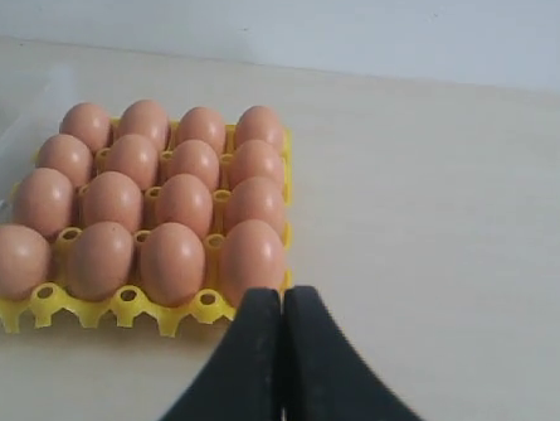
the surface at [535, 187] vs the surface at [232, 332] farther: the surface at [535, 187]
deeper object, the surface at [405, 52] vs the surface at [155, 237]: the surface at [405, 52]
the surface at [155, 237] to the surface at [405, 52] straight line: 440 mm
